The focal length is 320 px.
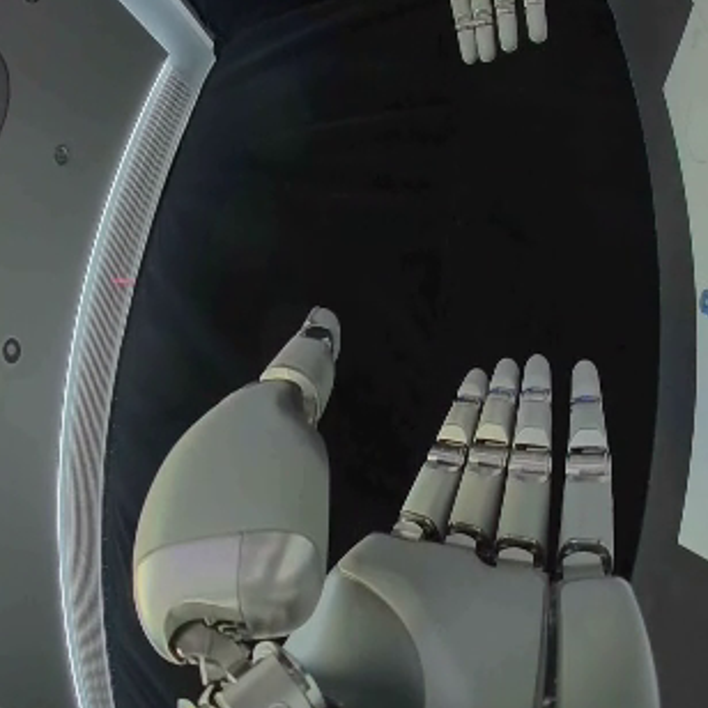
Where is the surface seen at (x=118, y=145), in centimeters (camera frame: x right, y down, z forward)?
(-102.3, -70.5, 103.3)

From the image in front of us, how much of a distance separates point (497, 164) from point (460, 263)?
214mm

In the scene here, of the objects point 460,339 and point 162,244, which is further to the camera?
point 162,244

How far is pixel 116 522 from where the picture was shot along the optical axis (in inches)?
38.18

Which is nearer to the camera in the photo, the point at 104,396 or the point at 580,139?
the point at 580,139

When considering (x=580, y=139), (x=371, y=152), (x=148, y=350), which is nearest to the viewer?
(x=580, y=139)

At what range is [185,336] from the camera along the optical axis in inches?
37.17

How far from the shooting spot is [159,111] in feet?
3.734

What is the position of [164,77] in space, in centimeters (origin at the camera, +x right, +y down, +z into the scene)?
(-91.3, -103.2, 112.1)

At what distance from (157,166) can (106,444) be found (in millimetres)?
967

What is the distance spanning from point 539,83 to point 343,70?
0.572m

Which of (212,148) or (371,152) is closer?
(371,152)

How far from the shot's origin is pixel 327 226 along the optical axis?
0.762 m

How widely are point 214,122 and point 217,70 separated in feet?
1.087

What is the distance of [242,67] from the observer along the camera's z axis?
1083mm

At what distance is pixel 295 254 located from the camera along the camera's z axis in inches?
31.24

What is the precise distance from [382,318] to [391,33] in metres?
0.738

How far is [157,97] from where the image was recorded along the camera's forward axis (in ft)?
3.674

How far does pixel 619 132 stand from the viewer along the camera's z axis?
1.478 ft

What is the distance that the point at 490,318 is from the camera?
0.527 metres

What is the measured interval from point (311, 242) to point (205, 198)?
54.4 cm

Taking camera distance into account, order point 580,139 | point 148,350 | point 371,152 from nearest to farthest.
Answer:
point 580,139 < point 371,152 < point 148,350

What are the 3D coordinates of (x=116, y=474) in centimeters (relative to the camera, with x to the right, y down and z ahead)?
(-92.9, 36.7, 99.8)
